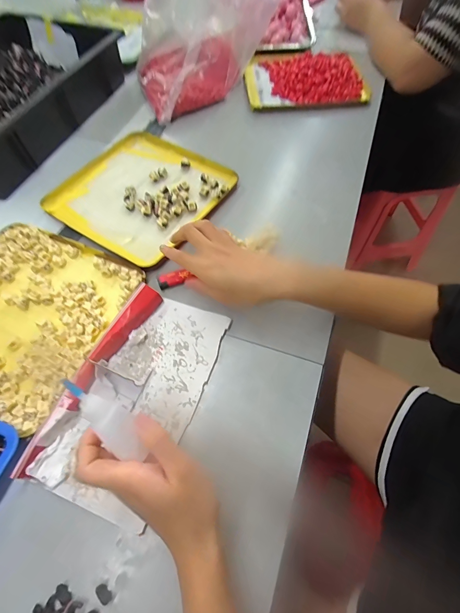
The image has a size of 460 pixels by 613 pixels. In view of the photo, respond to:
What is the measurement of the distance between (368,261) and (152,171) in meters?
1.023

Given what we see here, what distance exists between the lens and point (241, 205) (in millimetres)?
847

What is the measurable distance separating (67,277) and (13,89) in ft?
1.198

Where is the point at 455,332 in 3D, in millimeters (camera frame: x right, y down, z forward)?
(227, 26, 310)

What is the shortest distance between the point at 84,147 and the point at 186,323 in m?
0.457

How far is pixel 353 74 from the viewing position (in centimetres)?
63.6

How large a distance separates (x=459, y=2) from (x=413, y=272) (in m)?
0.939

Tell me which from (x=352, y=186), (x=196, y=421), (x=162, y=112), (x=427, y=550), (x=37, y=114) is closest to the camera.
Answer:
(x=196, y=421)

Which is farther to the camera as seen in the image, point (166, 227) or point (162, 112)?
point (162, 112)

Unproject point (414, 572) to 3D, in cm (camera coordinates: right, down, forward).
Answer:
(26.4, 38.0, 43.9)

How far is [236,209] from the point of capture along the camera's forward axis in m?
0.855

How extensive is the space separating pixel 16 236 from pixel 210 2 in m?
0.504

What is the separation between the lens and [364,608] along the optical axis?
43.4 cm

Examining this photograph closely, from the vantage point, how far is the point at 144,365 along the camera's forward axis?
36.5cm

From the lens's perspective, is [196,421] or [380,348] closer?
[196,421]

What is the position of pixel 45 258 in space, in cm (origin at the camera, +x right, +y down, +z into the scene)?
(-26.2, -6.8, 43.6)

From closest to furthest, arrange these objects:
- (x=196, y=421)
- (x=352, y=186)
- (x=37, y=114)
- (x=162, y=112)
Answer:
1. (x=196, y=421)
2. (x=37, y=114)
3. (x=162, y=112)
4. (x=352, y=186)

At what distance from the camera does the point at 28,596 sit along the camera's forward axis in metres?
0.267

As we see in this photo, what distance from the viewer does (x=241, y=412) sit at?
1.135 ft

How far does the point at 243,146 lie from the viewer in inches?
27.96

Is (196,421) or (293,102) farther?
(293,102)

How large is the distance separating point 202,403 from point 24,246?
347 mm

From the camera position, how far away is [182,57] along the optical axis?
0.609m
